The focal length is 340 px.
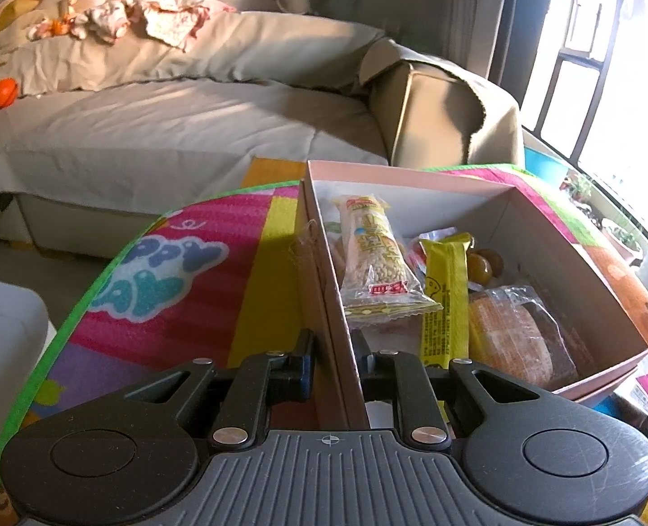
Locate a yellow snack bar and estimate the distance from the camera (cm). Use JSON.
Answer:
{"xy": [446, 292], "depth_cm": 18.6}

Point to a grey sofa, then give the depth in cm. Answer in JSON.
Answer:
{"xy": [170, 117], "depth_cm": 69.4}

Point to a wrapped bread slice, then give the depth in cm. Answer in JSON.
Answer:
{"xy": [514, 337], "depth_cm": 17.3}

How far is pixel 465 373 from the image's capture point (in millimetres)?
82

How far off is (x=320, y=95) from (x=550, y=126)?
115.49 inches

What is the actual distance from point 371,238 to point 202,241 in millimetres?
134

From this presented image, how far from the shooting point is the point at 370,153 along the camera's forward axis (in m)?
0.685

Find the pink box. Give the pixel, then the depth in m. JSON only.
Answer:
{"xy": [566, 247], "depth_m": 0.201}

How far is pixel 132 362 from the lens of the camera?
6.39 inches

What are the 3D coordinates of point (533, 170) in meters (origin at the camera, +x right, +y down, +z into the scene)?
(0.870, -0.384, 1.172)

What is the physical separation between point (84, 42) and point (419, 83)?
52.92 inches

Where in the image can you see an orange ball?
(3, 93)

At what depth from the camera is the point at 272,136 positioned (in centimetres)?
67.6

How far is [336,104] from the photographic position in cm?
91.0

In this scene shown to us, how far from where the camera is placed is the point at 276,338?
19.5 cm

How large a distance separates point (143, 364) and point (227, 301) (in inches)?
2.69

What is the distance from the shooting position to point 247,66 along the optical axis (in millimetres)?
1039

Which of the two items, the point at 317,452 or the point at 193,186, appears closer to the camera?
the point at 317,452

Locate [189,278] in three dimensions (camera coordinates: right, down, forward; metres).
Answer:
(-0.092, 0.011, 0.219)

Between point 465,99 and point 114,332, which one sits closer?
point 114,332

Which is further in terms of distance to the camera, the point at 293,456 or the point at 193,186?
the point at 193,186

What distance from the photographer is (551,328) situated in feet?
0.578
